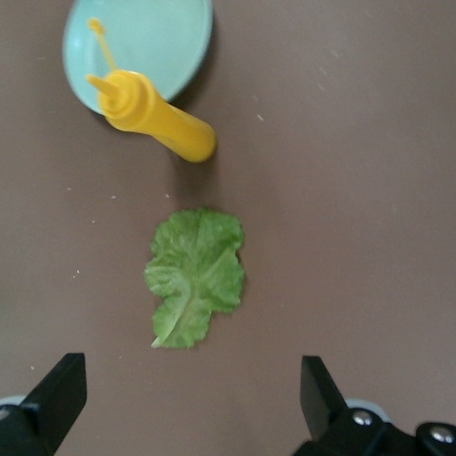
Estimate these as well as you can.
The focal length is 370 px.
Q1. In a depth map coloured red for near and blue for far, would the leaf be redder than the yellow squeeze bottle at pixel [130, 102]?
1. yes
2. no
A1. 2

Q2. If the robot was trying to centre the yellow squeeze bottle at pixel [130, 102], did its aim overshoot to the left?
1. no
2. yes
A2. 1

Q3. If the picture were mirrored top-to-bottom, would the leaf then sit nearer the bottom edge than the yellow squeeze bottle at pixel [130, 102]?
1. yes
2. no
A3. 2

